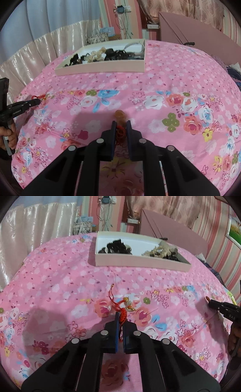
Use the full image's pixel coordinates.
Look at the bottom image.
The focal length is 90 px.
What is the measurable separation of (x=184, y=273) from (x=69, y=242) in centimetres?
43.2

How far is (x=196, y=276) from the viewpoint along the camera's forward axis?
26.7 cm

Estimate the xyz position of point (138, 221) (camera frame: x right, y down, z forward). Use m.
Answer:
(0.252, -0.942, 0.967)

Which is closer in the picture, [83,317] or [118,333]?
[118,333]

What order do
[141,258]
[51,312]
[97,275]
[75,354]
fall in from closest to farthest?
[75,354]
[51,312]
[97,275]
[141,258]

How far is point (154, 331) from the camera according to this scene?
4.76 inches

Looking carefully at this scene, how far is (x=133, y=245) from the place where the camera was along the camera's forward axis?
0.333 meters

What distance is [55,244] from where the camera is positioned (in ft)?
0.899

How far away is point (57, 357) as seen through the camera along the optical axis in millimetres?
43

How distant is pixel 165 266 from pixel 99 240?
0.265m

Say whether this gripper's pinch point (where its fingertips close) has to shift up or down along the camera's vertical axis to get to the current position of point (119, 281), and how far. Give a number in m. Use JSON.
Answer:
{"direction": "up", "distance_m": 0.056}

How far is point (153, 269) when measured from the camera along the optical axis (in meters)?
0.234

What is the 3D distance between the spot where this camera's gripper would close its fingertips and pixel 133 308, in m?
0.027

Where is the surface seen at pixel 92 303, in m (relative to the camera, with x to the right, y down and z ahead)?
(-0.043, 0.018, 0.140)

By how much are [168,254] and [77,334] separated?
0.288 m

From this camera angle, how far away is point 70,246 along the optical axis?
253 mm

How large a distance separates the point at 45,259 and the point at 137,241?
1.245 ft

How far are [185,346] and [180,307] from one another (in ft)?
0.263

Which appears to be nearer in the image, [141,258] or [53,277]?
[53,277]

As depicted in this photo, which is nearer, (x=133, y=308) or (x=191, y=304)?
(x=133, y=308)

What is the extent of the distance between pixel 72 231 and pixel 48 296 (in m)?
0.641

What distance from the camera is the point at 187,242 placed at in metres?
1.181

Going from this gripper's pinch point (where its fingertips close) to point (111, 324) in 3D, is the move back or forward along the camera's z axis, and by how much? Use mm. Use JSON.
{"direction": "back", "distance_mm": 38}

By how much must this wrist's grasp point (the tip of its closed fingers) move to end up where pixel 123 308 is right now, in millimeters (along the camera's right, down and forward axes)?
(6, -10, 11)

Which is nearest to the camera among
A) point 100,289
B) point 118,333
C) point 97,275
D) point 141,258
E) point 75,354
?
point 75,354

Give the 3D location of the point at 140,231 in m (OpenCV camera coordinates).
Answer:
(0.273, -0.796, 1.002)

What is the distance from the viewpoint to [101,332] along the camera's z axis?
0.076 meters
